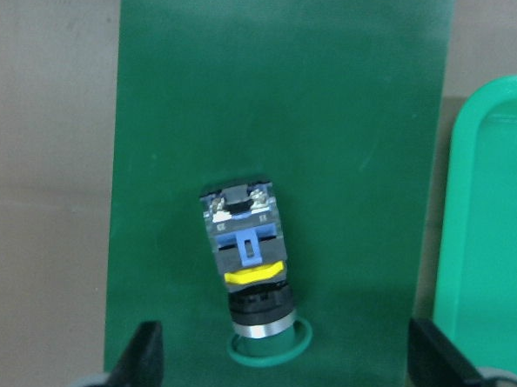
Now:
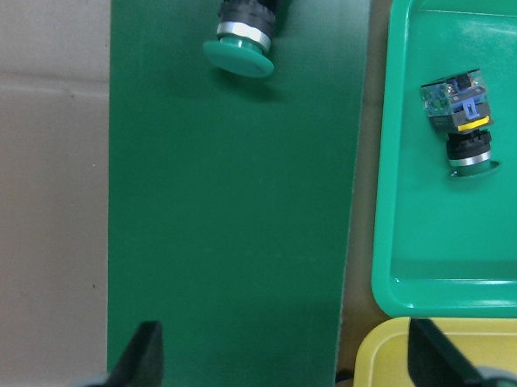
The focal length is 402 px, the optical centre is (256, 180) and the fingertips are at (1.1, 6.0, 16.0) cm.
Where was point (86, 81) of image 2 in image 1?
[88, 196]
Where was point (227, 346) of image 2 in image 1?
out of view
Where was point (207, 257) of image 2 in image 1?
out of view
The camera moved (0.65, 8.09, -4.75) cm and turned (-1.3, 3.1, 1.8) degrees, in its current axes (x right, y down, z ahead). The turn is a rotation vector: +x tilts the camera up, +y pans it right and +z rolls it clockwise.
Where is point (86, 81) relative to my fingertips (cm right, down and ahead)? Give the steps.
Same point in image 1: (88, 196)
Lens distortion: small
Without the rotation = (88, 196) rotated by (1.3, -3.1, -1.8) degrees = (62, 193)
Shift in y = 193 - 81 = 112 px
Pixels from centre = 193 - 180 = 13 px
Depth = (focal length · move down - pixels from centre · move ahead) / shift = (402 · 8.09 - 13 · (-4.75)) / 112 = (3252.18 - (-61.75)) / 112 = 3313.93 / 112 = 29.6 cm
Right of the camera = (x - centre x) · depth / focal length = (86 - 256) · 29.6 / 402 = -12.5 cm
Down from the camera = (y - centre y) · depth / focal length = (81 - 180) · 29.6 / 402 = -7.3 cm
From the fingertips = (right, down, depth) - fingertips = (-12.5, -7.3, 29.6) - (1.1, 6.0, 16.0) = (-13.6, -13.3, 13.6) cm
Between the fingers? no
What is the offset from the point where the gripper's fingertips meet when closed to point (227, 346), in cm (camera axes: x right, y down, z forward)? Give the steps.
Same point in image 1: out of view, so can't triangulate
Depth by eye ≈ 25.6 cm
Right of the camera = (x - centre x) · depth / focal length = (227 - 256) · 25.6 / 402 = -1.8 cm
Down from the camera = (y - centre y) · depth / focal length = (346 - 180) · 25.6 / 402 = 10.6 cm
From the fingertips = (right, down, depth) - fingertips = (-1.8, 10.6, 25.6) - (1.1, 6.0, 16.0) = (-2.9, 4.6, 9.6) cm
Between the fingers? no
